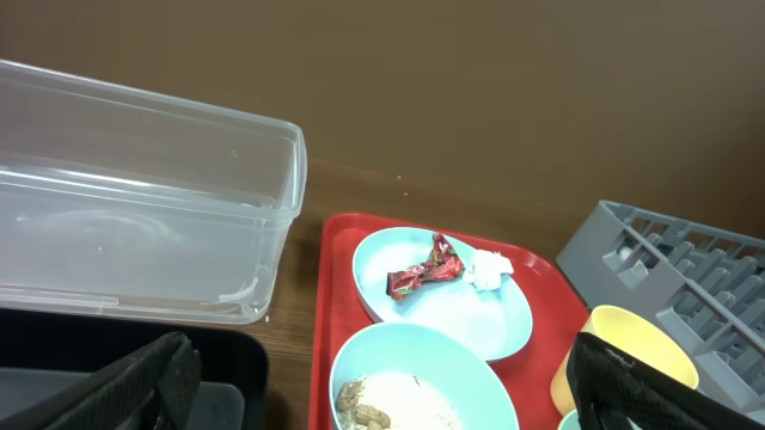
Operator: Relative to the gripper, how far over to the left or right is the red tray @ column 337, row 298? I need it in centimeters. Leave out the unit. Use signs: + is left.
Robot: +4.1
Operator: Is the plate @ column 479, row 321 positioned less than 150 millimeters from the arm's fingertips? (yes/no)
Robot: no
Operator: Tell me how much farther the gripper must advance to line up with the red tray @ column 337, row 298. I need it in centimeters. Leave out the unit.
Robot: 21.4
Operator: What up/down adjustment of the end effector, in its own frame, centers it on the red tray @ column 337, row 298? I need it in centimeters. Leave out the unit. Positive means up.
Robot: -15.0
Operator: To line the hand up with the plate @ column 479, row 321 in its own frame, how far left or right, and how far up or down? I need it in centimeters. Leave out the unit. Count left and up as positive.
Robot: (-9.4, -18.7)
